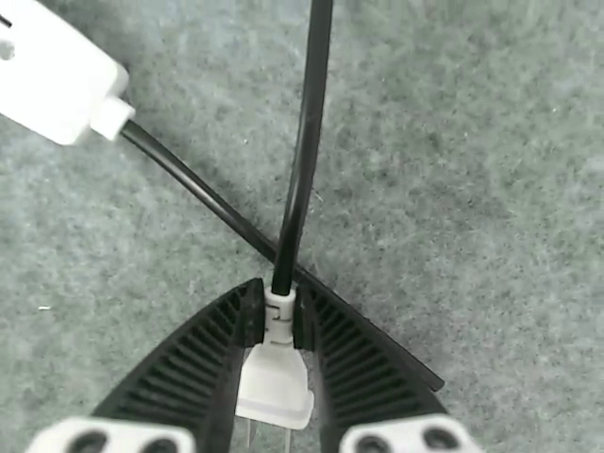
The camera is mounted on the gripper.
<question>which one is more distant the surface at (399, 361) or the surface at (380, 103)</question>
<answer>the surface at (380, 103)</answer>
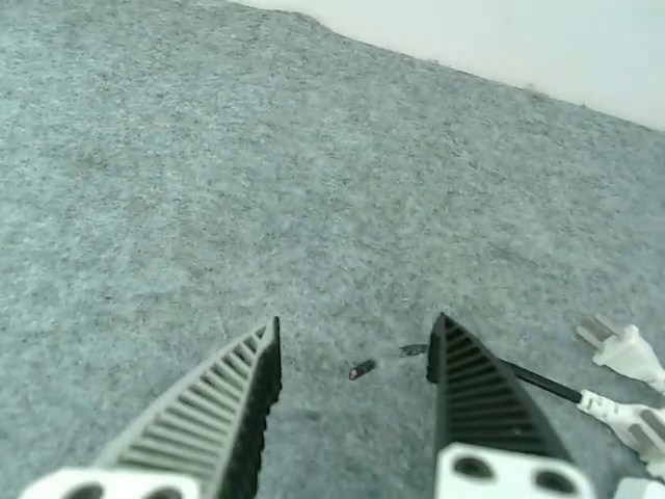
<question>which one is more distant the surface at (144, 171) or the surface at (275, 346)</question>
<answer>the surface at (144, 171)</answer>
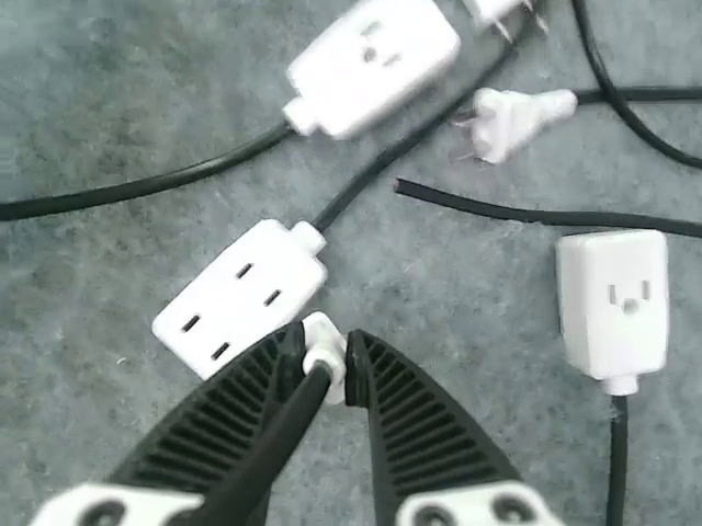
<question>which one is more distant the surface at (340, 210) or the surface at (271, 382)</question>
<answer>the surface at (340, 210)</answer>
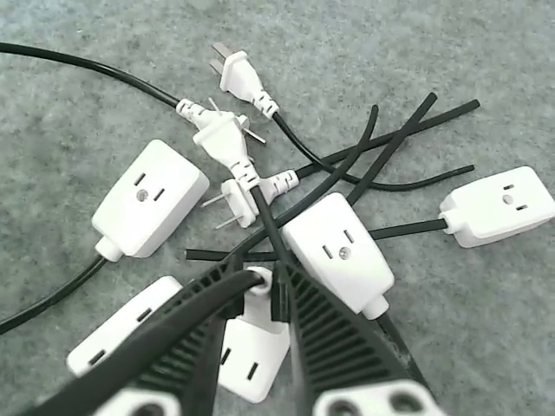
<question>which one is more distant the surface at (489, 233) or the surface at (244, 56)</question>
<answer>the surface at (244, 56)</answer>
